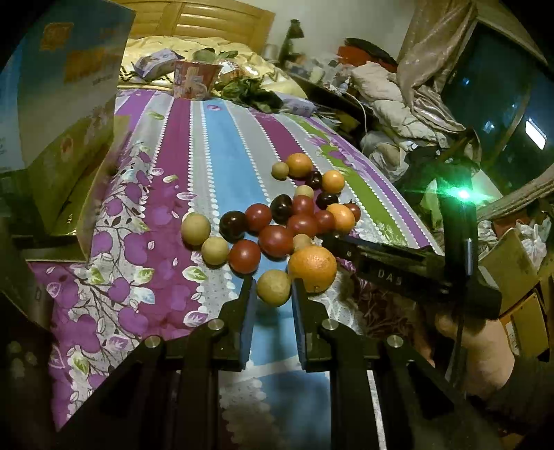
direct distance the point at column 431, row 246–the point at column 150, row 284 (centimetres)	42.6
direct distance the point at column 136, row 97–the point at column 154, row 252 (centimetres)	45.1
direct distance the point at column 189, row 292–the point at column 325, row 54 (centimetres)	200.7
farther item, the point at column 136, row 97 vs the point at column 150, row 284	point at column 136, row 97
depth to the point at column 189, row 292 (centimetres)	14.3
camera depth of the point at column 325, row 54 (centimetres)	131.7
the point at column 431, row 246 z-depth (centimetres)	32.1
